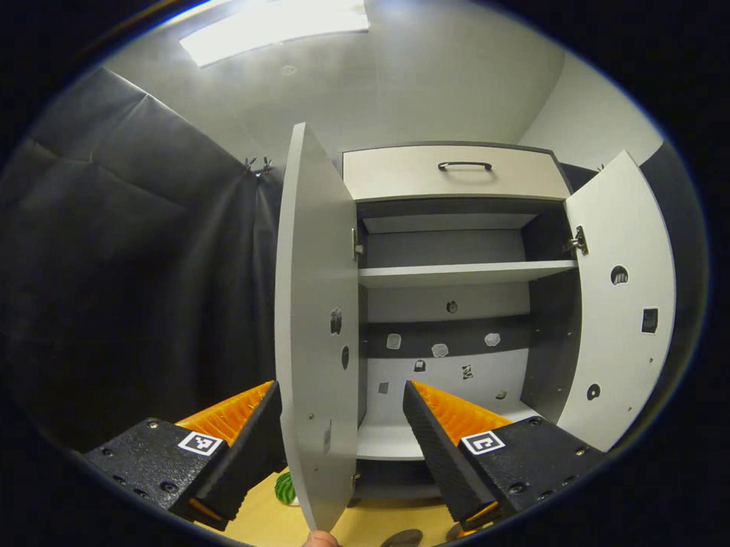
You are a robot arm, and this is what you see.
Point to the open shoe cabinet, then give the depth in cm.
(457, 304), 61.2 cm

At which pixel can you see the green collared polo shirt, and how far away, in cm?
No green collared polo shirt in view, so I can't say.

